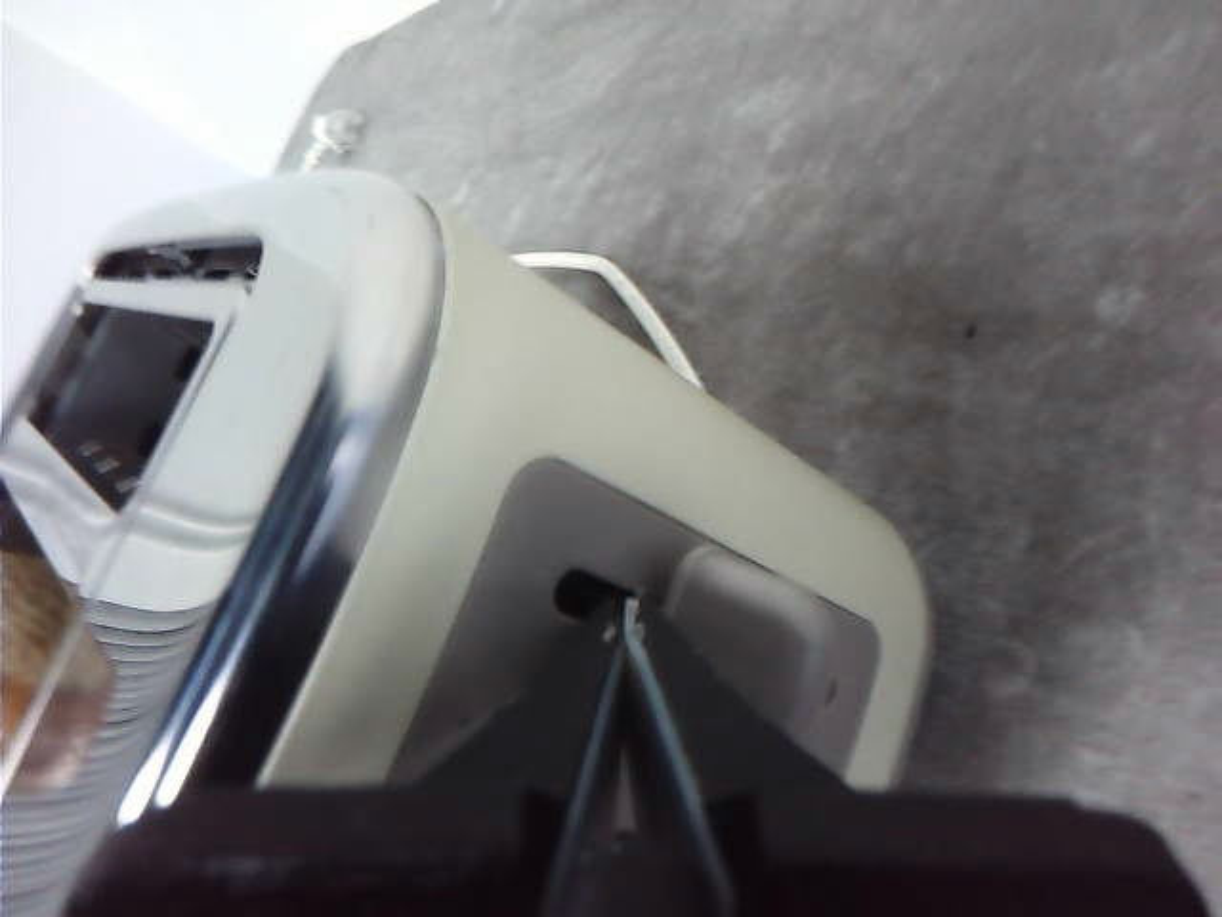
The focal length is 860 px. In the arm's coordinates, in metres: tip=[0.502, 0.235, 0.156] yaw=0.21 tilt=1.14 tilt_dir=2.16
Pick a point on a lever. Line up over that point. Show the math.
Lever: pixel (571, 595)
Where the gripper would land: (975, 839)
Offset right in the image ≈ -0.008 m
Offset up in the image ≈ 0.011 m
Image right, in the arm's axes = (cos(yaw), sin(yaw)) = (cos(0.21), sin(0.21)) = (0.978, 0.208)
Image up, in the arm's axes = (-sin(yaw), cos(yaw)) = (-0.208, 0.978)
Move = offset right × image right + offset up × image up = -0.008 × (0.978, 0.208) + 0.011 × (-0.208, 0.978) = (-0.010, 0.009) m
Goal = tip + move = (0.502, 0.235) + (-0.010, 0.009) = (0.492, 0.244) m
Length of the move = √((-0.010)² + 0.009²) = 0.013 m
Lined up to begin with (within 0.02 m)? 0.013 < 0.02, so yes
